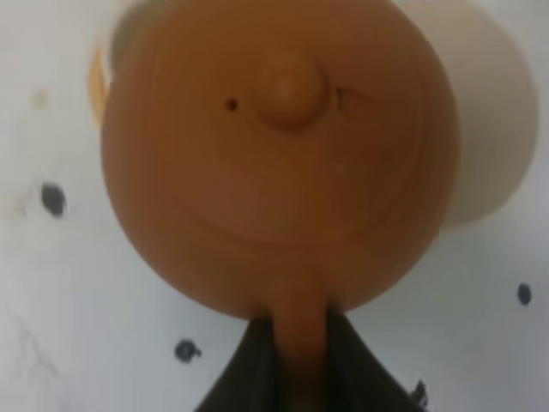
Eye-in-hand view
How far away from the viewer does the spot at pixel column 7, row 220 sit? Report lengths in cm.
Approximately 19.6 cm
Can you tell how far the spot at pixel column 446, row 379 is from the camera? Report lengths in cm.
Approximately 24.2 cm
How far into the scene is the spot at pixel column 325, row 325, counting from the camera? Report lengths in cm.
Approximately 10.7 cm
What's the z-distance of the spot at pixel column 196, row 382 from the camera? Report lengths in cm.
Approximately 21.3 cm
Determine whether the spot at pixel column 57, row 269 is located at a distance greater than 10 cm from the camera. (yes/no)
Yes
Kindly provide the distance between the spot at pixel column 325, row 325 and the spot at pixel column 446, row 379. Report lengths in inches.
Approximately 6.3 in
